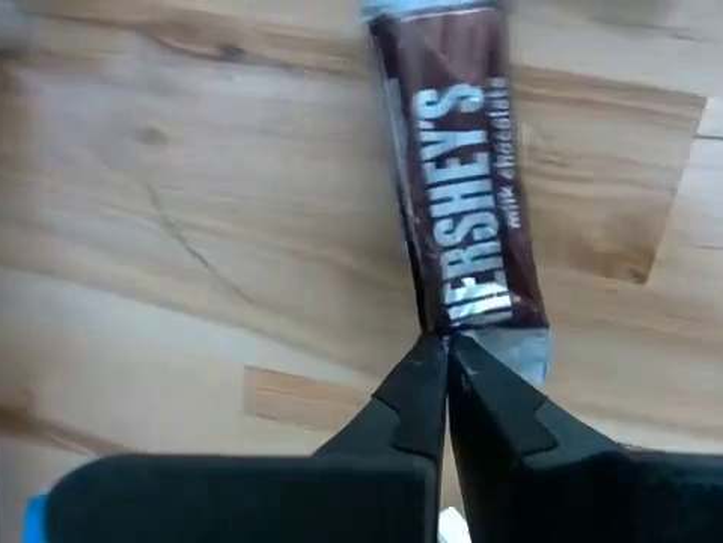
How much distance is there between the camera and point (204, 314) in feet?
0.457

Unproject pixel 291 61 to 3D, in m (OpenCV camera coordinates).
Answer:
(-0.016, -0.049, 0.115)

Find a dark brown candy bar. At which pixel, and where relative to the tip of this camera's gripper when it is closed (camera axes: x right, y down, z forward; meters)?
[464, 196], offset (0.002, -0.036, -0.006)

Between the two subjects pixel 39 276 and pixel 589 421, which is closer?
pixel 589 421

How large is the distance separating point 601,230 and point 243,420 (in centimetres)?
11.2

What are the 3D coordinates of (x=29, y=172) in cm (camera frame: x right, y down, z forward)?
(-8.8, -2.6, 13.7)

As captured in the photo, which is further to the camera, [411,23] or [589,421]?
[589,421]

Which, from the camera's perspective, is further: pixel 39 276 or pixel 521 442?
pixel 39 276

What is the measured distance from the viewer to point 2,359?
0.520 ft

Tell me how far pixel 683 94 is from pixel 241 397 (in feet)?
0.447

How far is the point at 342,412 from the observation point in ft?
0.458

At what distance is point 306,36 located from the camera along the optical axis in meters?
0.113

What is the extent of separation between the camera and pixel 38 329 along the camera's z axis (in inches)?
6.00

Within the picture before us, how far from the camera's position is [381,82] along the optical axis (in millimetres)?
112

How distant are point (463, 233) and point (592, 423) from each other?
67mm

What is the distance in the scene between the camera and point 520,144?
0.359ft

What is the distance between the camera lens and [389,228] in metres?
0.121
